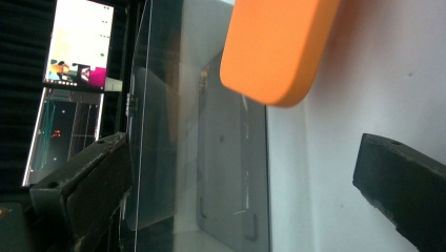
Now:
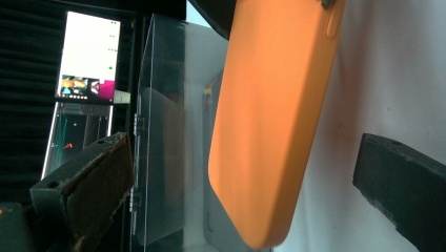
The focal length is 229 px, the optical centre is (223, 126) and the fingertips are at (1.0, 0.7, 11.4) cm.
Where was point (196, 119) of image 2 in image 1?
[191, 105]
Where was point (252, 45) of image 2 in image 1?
out of view
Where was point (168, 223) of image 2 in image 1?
[159, 209]
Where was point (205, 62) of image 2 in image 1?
[203, 41]
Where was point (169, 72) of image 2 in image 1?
[165, 55]
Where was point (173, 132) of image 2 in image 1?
[167, 117]
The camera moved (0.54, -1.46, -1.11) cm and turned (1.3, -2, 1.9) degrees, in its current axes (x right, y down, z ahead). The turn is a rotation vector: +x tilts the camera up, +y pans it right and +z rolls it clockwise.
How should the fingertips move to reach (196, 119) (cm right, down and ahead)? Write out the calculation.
Match in image 1: (191, 105)
Lens distortion: small
Without the rotation = (191, 105) rotated by (-1.3, 2, -1.9) degrees = (199, 111)
Parallax in y = 111 − 119 = -8 px, too small to triangulate
Estimated depth ≈ 36.5 cm
Right of the camera = (x − centre x) × depth / focal length = (196 − 223) × 36.5 / 229 = -4.3 cm
Down from the camera = (y − centre y) × depth / focal length = (119 − 126) × 36.5 / 229 = -1.1 cm
Offset = (right, down, depth) − fingertips = (-4.3, -1.1, 36.5) − (1.0, 0.7, 11.4) = (-5.3, -1.8, 25.1) cm
Would the fingertips close on that exact spot? no
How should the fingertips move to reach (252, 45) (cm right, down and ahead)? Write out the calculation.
Match in image 1: out of view, so can't triangulate
Estimated depth ≈ 9.4 cm
Right of the camera = (x − centre x) × depth / focal length = (252 − 223) × 9.4 / 229 = 1.2 cm
Down from the camera = (y − centre y) × depth / focal length = (45 − 126) × 9.4 / 229 = -3.3 cm
Offset = (right, down, depth) − fingertips = (1.2, -3.3, 9.4) − (1.0, 0.7, 11.4) = (0.2, -4.0, -2.0) cm
Would the fingertips close on that exact spot? no
